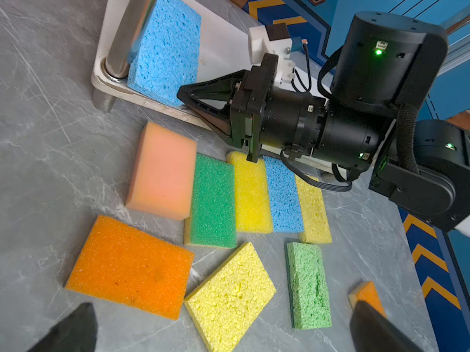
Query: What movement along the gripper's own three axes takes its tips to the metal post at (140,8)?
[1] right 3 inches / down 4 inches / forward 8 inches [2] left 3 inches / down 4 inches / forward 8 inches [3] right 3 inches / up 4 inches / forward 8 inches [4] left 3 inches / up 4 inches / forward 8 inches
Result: [4] left 3 inches / up 4 inches / forward 8 inches
